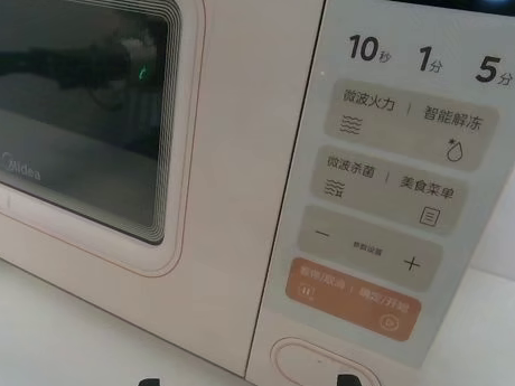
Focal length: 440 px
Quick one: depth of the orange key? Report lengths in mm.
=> 197mm.
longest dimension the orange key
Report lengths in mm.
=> 58mm.
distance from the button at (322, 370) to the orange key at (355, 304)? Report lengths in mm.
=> 44mm.
